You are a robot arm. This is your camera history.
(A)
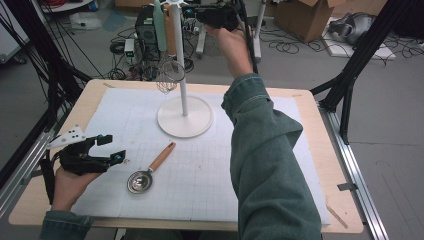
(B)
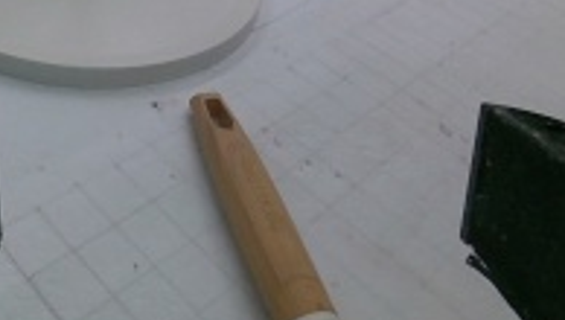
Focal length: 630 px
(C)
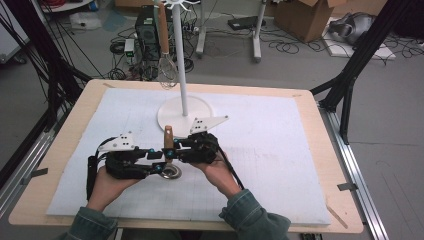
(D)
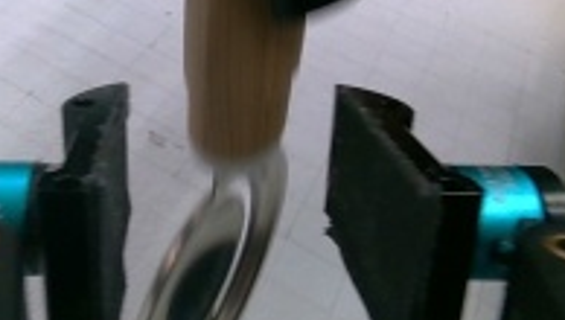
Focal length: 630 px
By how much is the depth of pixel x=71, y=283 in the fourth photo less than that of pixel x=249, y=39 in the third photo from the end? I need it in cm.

27.2

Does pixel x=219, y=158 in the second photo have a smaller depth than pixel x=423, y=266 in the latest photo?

nope

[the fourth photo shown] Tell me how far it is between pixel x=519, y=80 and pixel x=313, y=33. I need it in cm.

11.3

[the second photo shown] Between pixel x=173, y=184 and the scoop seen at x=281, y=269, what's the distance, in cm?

6.4

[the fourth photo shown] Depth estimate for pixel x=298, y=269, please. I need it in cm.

23.8

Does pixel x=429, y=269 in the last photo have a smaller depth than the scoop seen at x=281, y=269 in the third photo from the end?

yep

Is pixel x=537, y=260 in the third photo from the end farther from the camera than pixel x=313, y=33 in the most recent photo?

nope

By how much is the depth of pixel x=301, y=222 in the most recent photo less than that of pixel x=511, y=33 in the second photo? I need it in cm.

17.0

